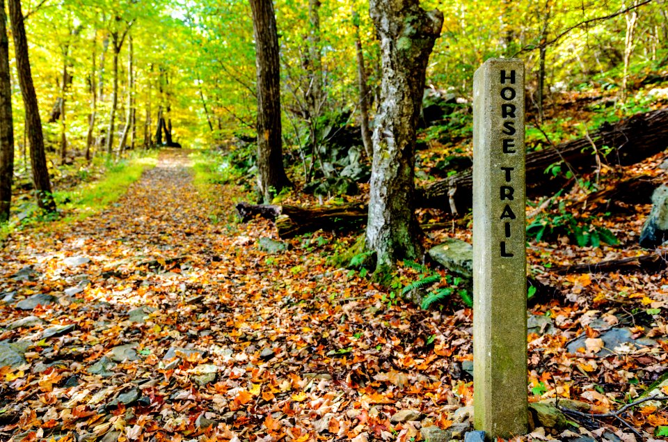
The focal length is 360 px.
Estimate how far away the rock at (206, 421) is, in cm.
309.2
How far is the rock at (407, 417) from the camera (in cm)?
304.3
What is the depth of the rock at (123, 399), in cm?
336.4
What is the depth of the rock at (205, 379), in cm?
375.8
